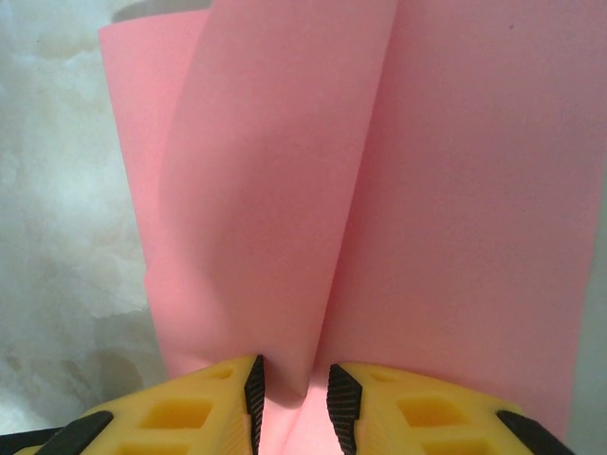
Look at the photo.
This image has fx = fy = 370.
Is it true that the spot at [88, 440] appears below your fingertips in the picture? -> Yes.
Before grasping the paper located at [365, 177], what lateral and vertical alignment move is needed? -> Translate 1.0 centimeters right and 5.2 centimeters up.
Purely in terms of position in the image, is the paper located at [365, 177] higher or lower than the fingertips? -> The paper located at [365, 177] is higher in the image.
